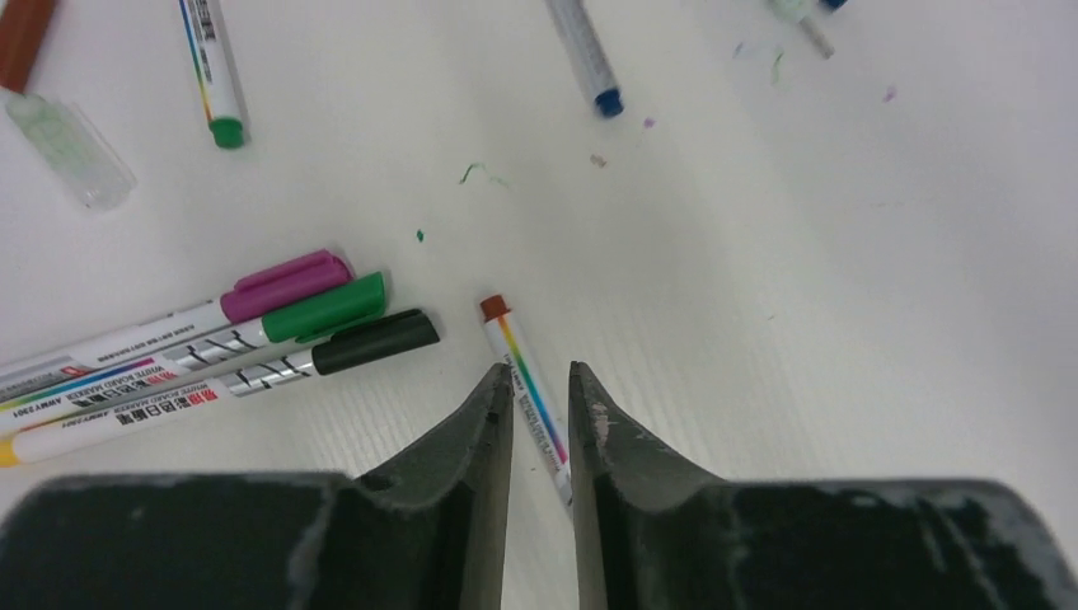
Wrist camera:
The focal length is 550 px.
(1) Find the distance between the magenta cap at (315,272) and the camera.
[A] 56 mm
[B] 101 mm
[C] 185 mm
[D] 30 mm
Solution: C
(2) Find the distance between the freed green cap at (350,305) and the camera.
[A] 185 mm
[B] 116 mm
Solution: A
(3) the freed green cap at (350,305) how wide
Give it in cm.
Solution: 1.4 cm.
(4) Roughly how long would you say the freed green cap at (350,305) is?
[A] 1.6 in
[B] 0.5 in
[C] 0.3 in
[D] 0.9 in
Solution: A
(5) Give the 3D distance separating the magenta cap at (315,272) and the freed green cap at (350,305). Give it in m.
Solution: 0.016 m.
